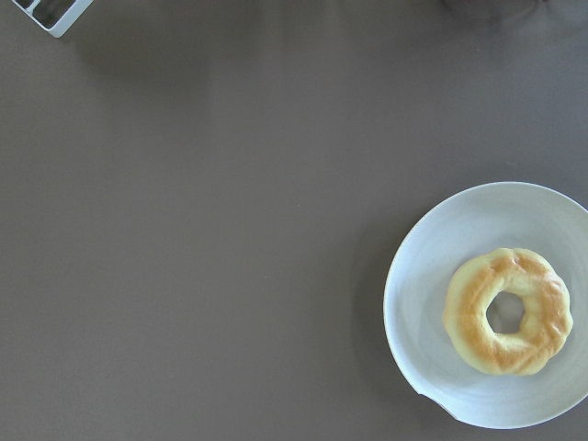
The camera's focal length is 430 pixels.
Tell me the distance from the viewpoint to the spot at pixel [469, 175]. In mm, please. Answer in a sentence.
It's about 362 mm away.
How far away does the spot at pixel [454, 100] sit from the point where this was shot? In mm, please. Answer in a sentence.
Its depth is about 360 mm.
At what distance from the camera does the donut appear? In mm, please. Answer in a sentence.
It's roughly 358 mm from the lens.
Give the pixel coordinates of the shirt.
I can't tell, because I don't see any shirt.
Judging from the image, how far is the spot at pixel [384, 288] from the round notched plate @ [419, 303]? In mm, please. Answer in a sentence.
That's roughly 31 mm.
